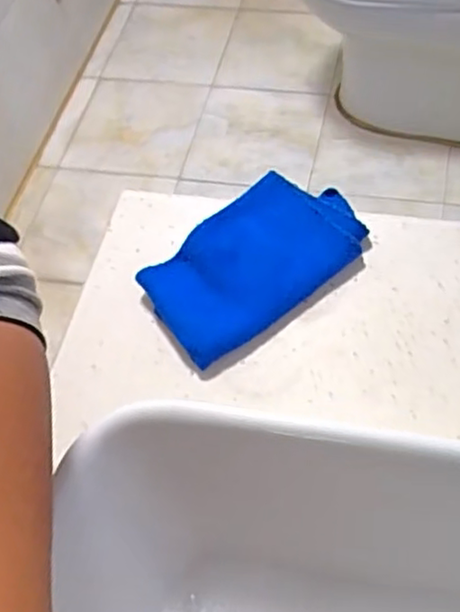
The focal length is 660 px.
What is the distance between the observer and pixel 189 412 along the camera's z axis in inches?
11.35

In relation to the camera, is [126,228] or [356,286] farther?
[126,228]

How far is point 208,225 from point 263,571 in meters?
0.24

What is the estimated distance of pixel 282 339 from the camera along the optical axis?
44.0 cm

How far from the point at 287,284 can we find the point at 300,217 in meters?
0.05

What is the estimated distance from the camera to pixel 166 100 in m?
1.69

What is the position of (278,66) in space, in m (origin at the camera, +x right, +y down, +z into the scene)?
(0.124, -0.584, 1.598)

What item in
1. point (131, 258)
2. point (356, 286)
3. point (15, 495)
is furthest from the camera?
point (131, 258)

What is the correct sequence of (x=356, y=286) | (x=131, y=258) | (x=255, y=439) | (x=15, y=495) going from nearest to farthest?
(x=15, y=495)
(x=255, y=439)
(x=356, y=286)
(x=131, y=258)

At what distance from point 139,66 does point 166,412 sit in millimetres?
1547

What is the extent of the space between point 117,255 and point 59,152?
1.15m

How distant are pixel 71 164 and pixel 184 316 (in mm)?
1212

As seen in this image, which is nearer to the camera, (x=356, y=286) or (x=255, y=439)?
(x=255, y=439)

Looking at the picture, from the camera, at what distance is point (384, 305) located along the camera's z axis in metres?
0.44

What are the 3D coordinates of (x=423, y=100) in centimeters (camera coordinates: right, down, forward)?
(41.4, -44.0, 136.2)

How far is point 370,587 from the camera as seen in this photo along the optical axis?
312 millimetres

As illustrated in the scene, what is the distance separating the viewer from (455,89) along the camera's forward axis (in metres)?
1.31

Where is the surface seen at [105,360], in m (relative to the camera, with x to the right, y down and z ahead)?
(-0.079, 0.036, 0.455)

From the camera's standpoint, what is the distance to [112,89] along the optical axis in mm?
1690

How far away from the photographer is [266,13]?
1.68m

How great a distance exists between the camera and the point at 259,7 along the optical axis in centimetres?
170.6

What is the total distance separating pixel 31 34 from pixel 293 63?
0.58m
